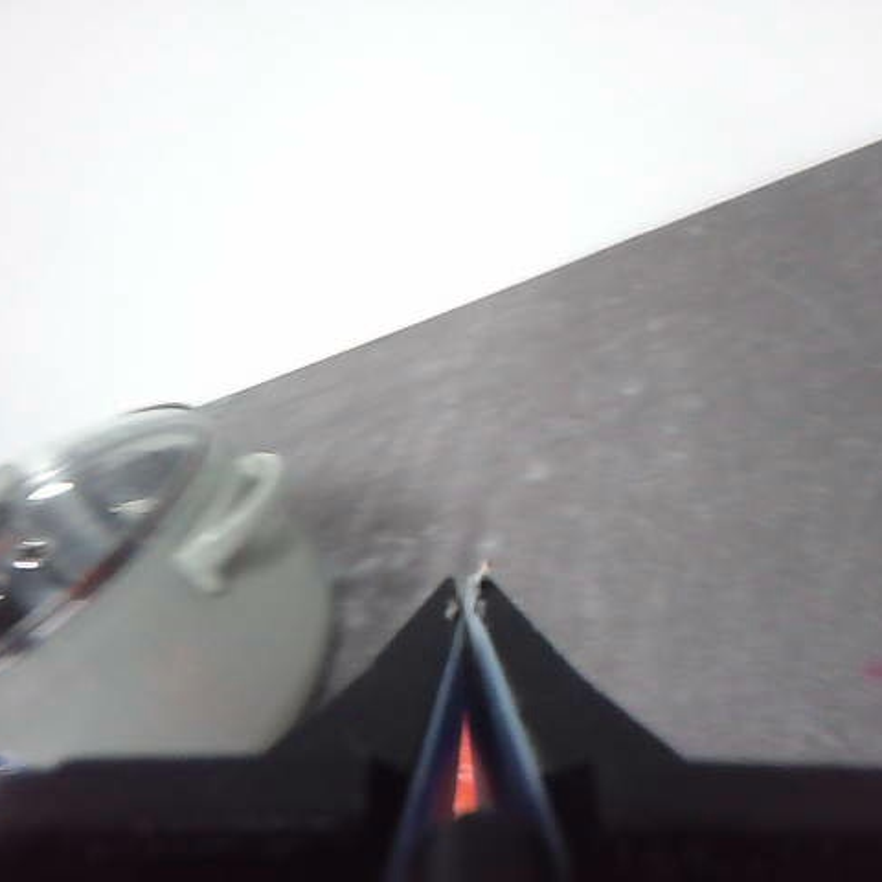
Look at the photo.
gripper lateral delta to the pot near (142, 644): left: 13.1cm
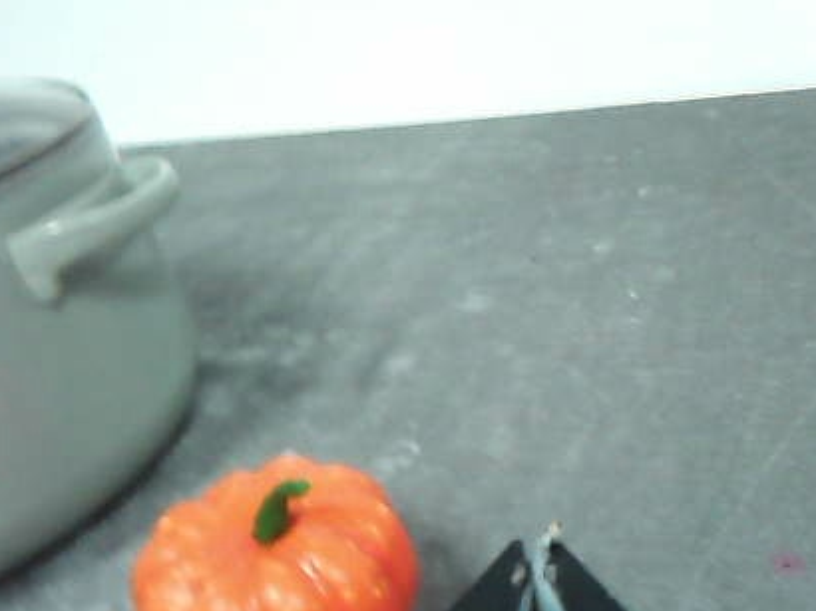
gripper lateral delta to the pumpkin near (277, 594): left: 7.0cm
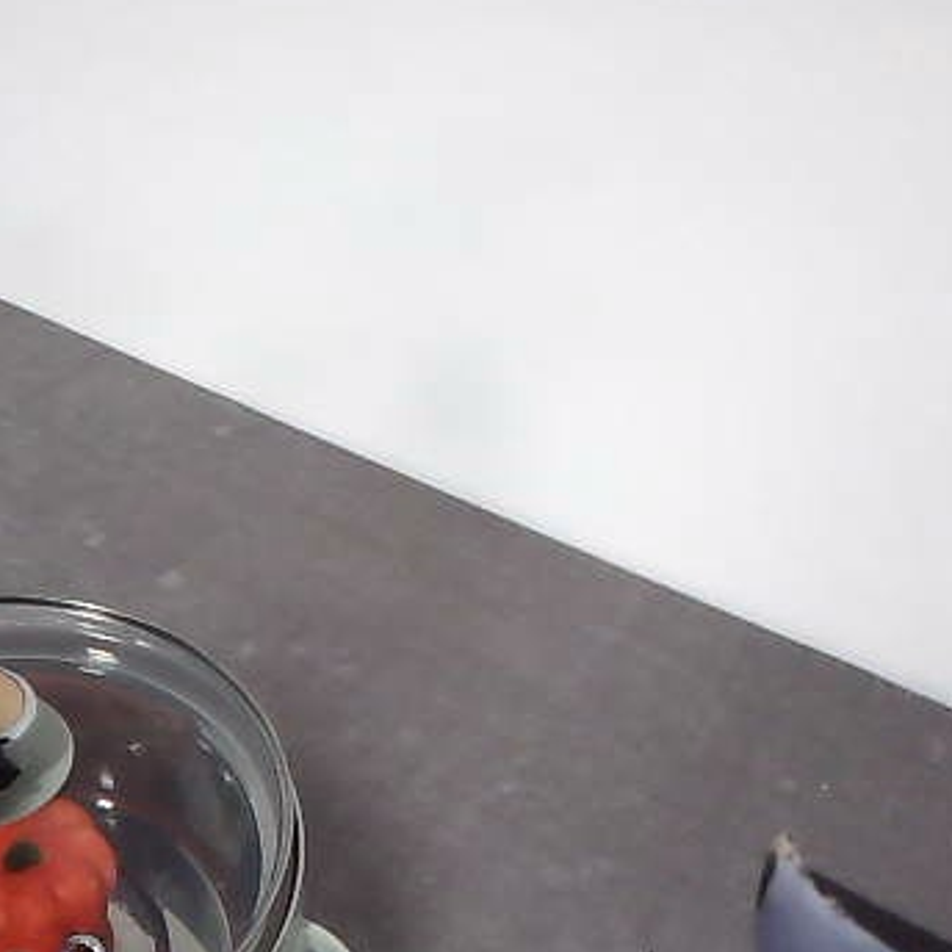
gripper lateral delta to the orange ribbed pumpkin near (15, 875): left: 12.6cm
